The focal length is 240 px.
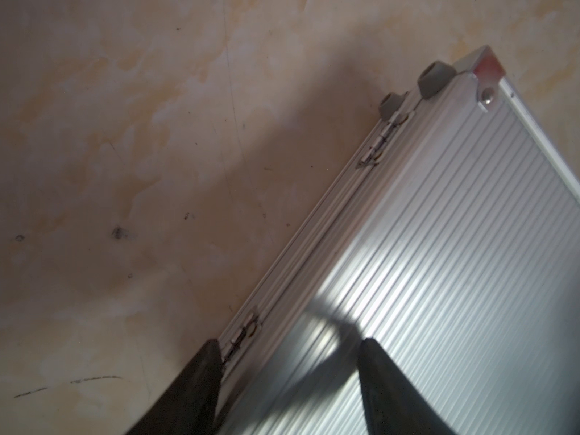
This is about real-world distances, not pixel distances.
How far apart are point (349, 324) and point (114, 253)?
118mm

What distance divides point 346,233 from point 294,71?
0.10 meters

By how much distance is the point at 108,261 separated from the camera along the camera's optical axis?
4.82 inches

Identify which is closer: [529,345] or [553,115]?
[529,345]

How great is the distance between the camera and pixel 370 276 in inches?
3.65

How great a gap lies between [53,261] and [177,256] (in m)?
0.06

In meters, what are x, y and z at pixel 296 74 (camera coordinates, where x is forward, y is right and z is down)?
(0.141, 0.004, -0.078)

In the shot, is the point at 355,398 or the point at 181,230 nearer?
the point at 355,398

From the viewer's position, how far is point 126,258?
124 mm

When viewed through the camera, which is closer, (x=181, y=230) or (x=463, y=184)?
(x=463, y=184)

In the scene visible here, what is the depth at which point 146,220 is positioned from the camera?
12.6cm

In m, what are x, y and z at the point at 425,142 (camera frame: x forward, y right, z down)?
(0.096, 0.052, -0.028)

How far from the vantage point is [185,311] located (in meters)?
0.13

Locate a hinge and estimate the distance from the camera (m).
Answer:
(244,333), 0.104 m

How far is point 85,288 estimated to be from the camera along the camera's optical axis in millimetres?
121

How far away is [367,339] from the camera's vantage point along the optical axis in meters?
0.09

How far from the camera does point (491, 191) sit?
0.349 ft

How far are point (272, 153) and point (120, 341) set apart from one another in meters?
0.12

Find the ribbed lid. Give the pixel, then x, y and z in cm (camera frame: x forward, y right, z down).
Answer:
[465, 244], at (10.4, 7.4, 1.1)
